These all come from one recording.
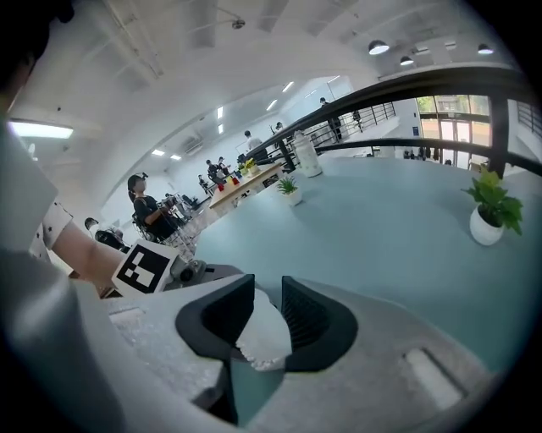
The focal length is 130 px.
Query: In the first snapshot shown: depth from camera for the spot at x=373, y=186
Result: About 29.0 cm
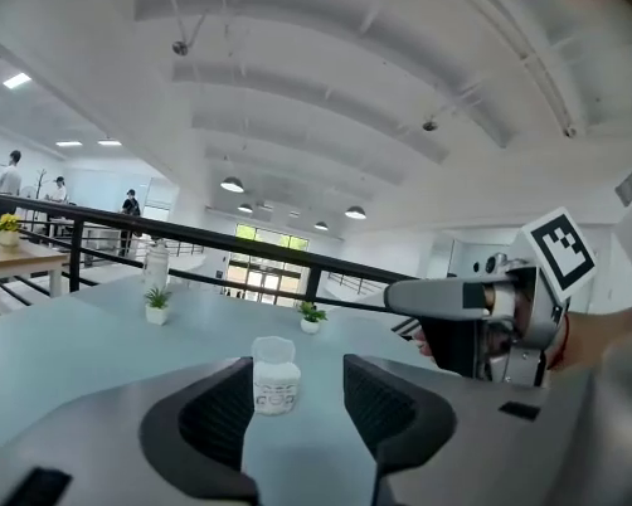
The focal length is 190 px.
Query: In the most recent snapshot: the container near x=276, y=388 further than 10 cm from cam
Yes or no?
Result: Yes
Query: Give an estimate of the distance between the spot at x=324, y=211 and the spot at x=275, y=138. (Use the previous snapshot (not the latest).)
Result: About 119.4 cm
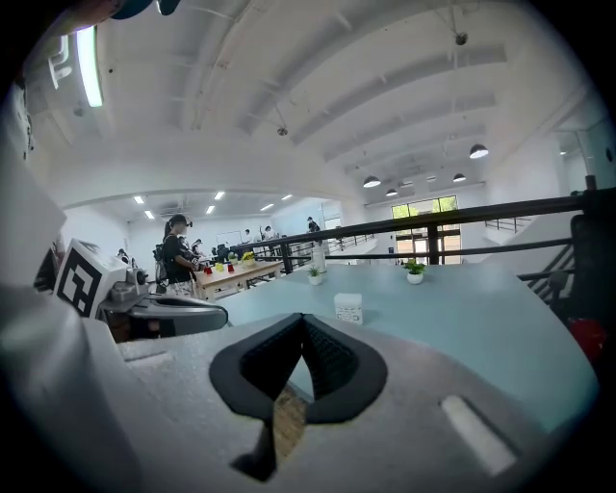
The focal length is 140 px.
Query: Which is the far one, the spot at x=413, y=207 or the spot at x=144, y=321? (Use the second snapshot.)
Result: The spot at x=413, y=207
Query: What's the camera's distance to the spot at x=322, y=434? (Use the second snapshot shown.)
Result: About 21.4 cm
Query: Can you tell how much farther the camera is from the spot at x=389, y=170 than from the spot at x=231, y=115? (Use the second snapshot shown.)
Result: About 127.7 cm
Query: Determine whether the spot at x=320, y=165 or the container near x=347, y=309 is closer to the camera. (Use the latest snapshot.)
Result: The container near x=347, y=309
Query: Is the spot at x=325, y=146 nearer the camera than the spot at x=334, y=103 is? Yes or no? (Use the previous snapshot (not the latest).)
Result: No
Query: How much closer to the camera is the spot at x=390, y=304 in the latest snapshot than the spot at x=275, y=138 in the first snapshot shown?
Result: 79.7 cm
